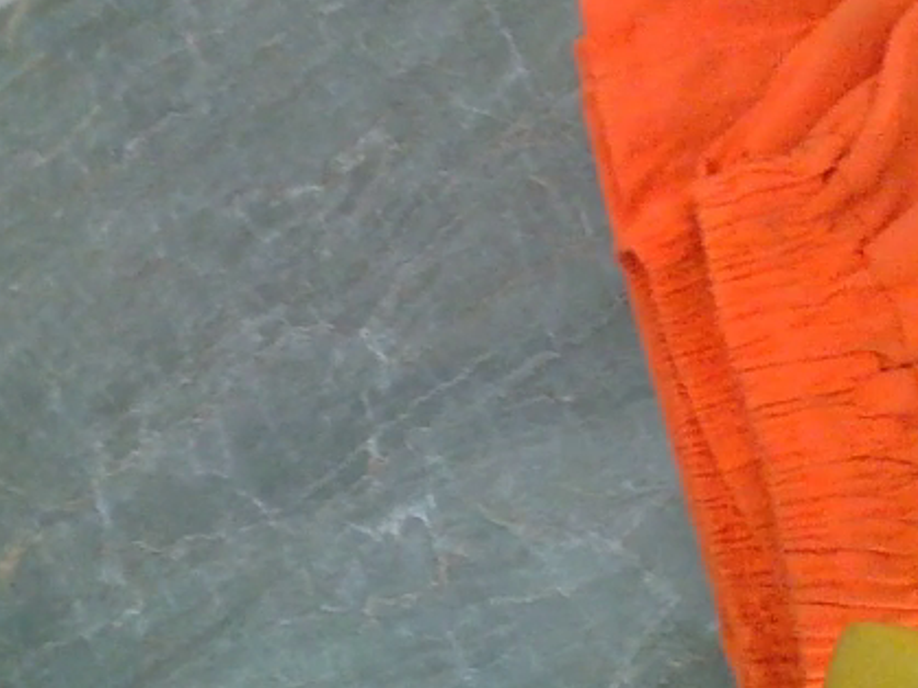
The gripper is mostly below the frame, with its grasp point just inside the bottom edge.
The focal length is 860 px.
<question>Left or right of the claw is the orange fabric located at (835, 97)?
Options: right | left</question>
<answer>right</answer>
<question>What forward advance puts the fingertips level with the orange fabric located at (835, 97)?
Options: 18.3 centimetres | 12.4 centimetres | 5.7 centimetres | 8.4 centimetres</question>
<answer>18.3 centimetres</answer>
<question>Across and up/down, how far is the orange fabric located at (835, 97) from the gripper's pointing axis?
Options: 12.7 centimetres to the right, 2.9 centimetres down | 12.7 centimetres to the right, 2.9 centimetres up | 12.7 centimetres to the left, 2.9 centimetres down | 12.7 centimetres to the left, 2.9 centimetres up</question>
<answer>12.7 centimetres to the right, 2.9 centimetres up</answer>
